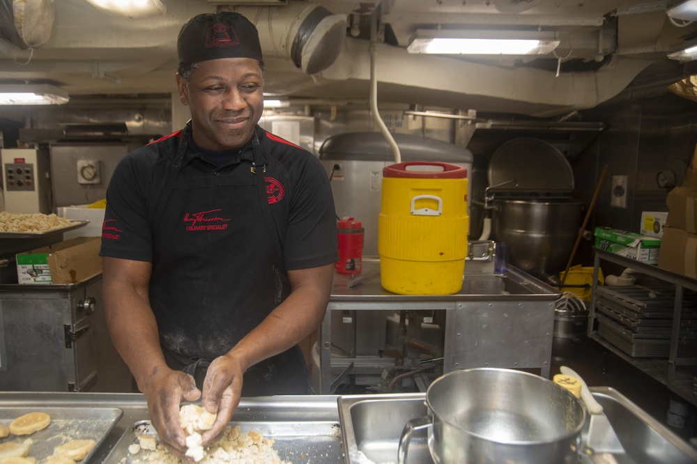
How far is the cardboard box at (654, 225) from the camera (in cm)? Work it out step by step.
Edges: (640, 224), (665, 224)
Actual size: about 19.0 cm
Size in the image = 665 - 640 = 25 px
Focal length: about 460 px
Depth = focal length * actual size / size in the image = 460 * 19.0 / 25 = 349.6 cm
